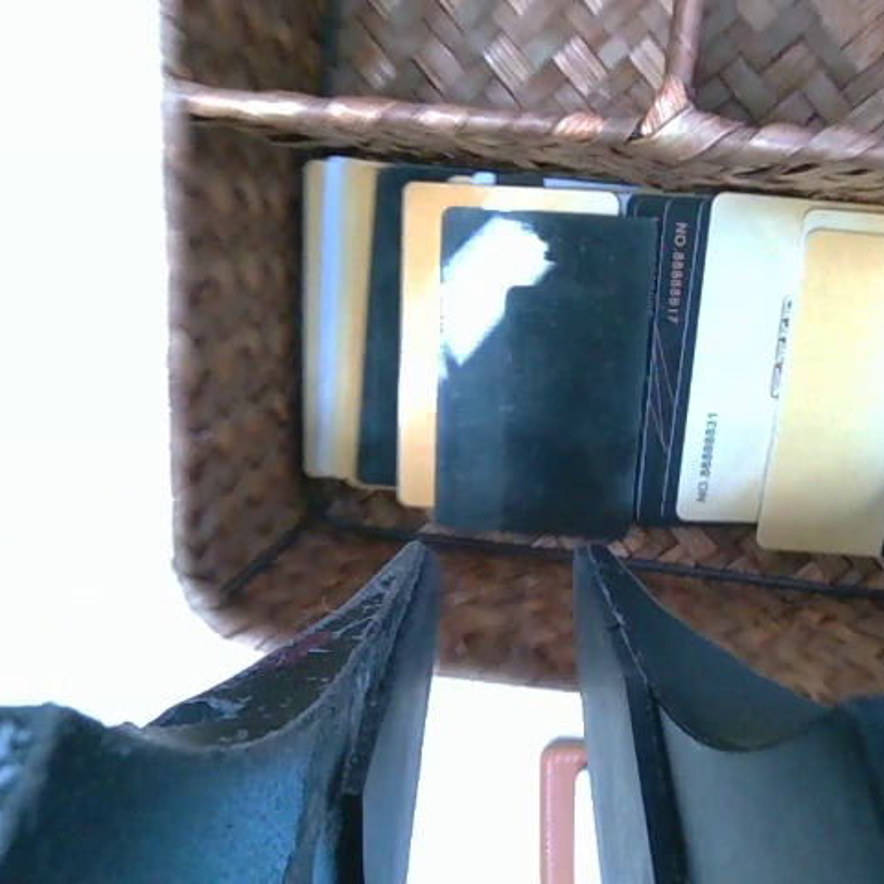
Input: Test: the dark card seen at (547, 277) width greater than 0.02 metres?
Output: yes
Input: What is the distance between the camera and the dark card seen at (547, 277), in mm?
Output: Depth: 202 millimetres.
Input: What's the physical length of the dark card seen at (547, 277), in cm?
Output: Somewhere around 8.5 centimetres.
